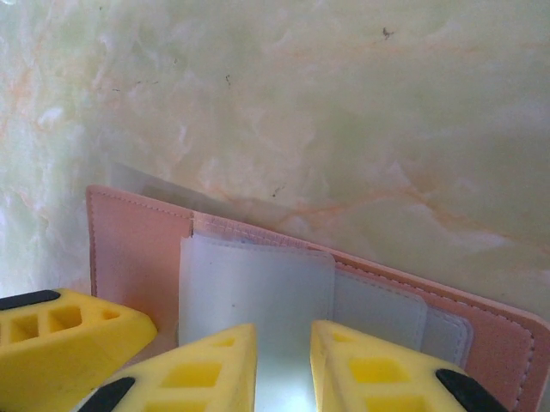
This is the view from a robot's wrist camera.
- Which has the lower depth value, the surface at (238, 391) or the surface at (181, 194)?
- Of the surface at (181, 194) and the surface at (238, 391), the one nearer the lens is the surface at (238, 391).
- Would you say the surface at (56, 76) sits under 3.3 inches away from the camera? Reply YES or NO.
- NO
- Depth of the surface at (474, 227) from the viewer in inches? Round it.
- The surface at (474, 227) appears at a camera distance of 3 inches.
